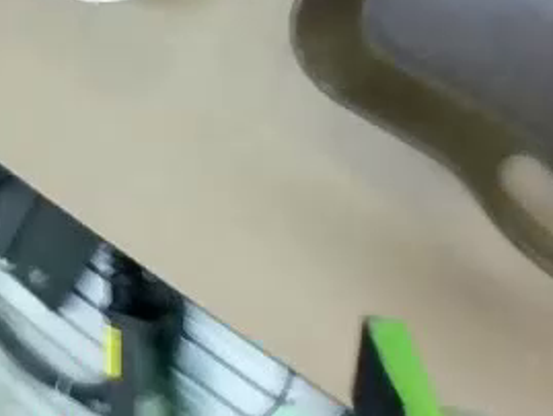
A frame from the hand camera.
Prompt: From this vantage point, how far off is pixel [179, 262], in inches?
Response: 14.5 in

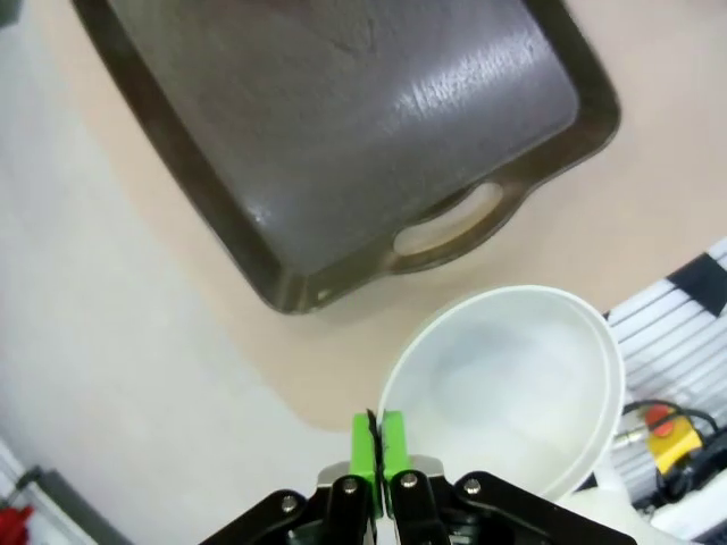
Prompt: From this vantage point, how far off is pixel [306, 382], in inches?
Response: 14.0 in

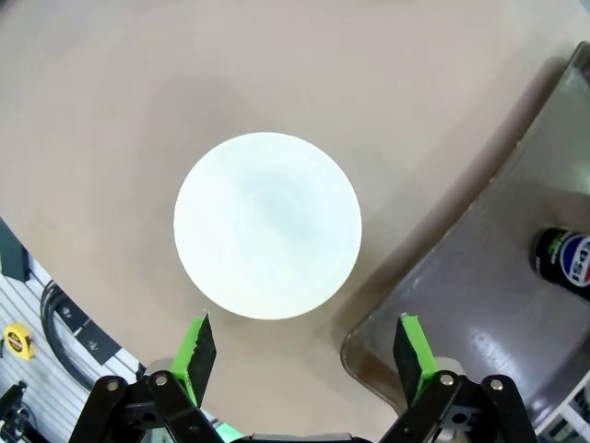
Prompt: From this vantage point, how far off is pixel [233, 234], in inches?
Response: 7.5 in

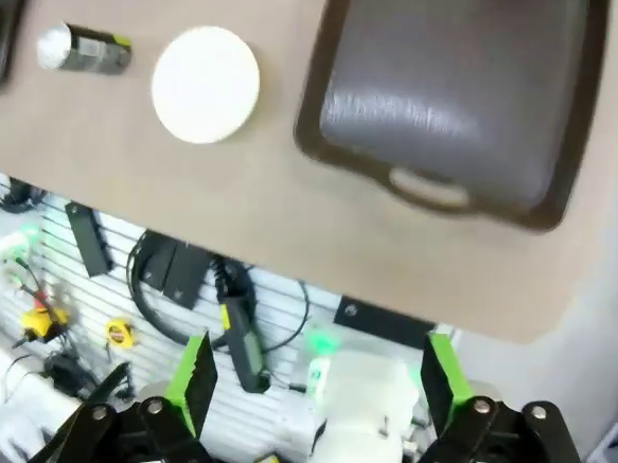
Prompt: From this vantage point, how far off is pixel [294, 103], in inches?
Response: 14.9 in

